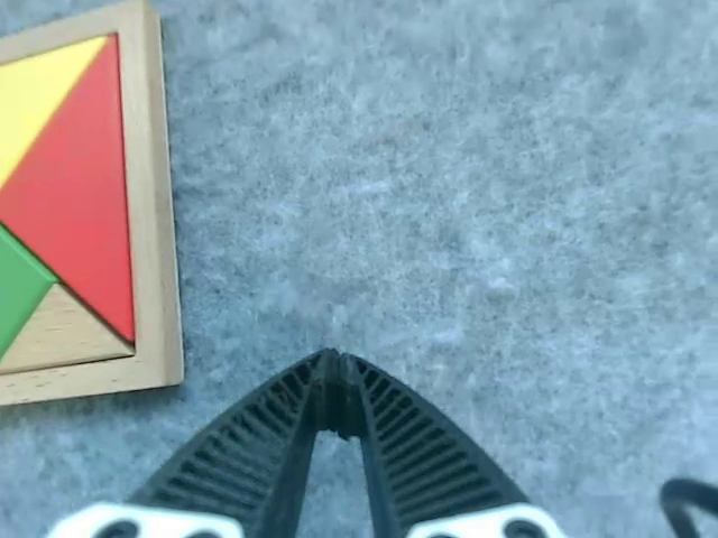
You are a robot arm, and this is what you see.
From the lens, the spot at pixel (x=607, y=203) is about 12.9 centimeters away.
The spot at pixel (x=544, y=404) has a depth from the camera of 12.6 centimeters.
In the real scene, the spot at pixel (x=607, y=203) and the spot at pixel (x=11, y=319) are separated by 17.1 centimeters, point to point.
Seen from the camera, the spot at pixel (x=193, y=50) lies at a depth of 16.2 centimeters.
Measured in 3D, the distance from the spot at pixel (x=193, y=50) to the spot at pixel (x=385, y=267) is 9.5 centimeters.
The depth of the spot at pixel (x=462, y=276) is 13.4 centimeters.
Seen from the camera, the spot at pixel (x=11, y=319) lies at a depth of 15.1 centimeters.
